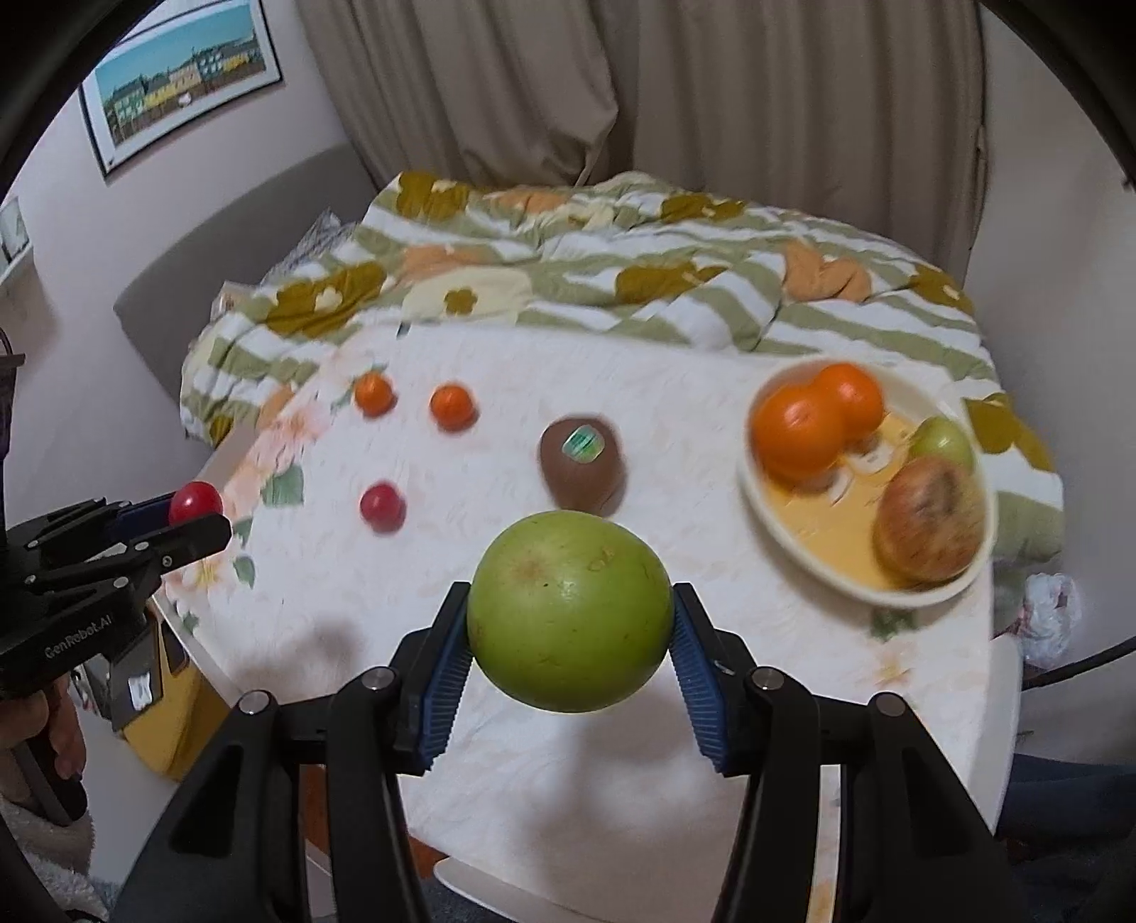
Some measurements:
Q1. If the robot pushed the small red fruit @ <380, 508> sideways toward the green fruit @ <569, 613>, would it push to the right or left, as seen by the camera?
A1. Right

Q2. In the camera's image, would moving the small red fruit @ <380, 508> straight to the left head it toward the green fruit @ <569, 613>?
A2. No

